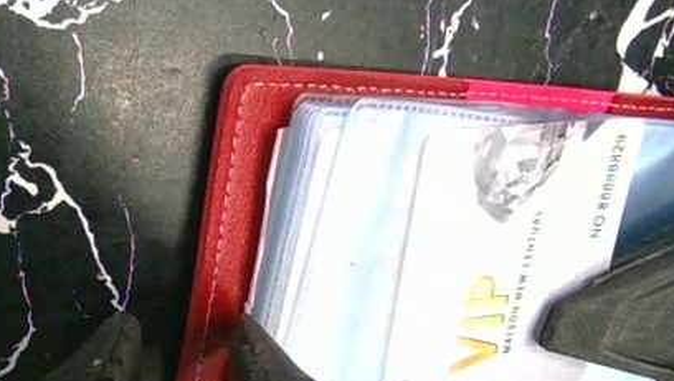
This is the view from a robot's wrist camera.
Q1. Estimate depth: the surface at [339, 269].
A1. 0.150 m.

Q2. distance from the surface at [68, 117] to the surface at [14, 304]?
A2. 0.038 m.

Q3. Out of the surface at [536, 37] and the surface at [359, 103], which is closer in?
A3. The surface at [359, 103].

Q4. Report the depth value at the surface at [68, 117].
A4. 0.120 m.

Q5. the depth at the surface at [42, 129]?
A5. 0.118 m.

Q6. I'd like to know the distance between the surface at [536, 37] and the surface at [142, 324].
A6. 0.107 m.

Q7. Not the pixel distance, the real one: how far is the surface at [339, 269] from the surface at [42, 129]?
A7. 0.066 m.

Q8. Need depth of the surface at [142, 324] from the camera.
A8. 0.145 m.

